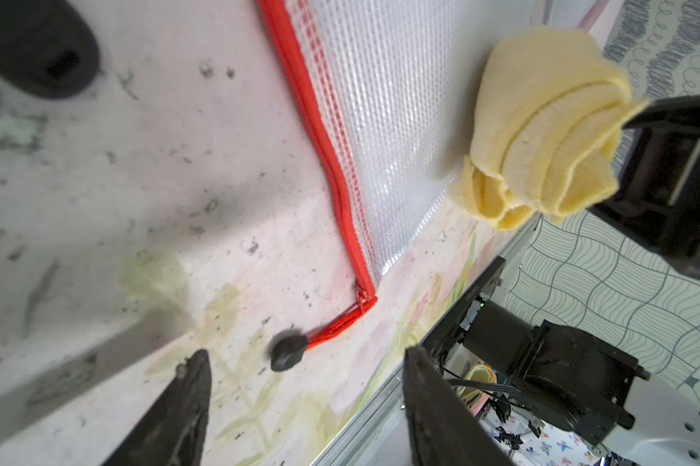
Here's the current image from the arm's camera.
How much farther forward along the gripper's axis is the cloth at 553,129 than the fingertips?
For the fingertips to be even with the cloth at 553,129, the arm must advance 2.2 inches.

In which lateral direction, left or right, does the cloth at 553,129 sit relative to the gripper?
In this image, the cloth at 553,129 sits on the gripper's right.

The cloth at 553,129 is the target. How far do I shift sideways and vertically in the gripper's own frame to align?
The sideways and vertical offset from the gripper's axis to the cloth at 553,129 is 3.7 inches right and 2.0 inches up.

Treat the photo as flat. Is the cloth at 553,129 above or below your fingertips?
The cloth at 553,129 appears above the fingertips in the photo.

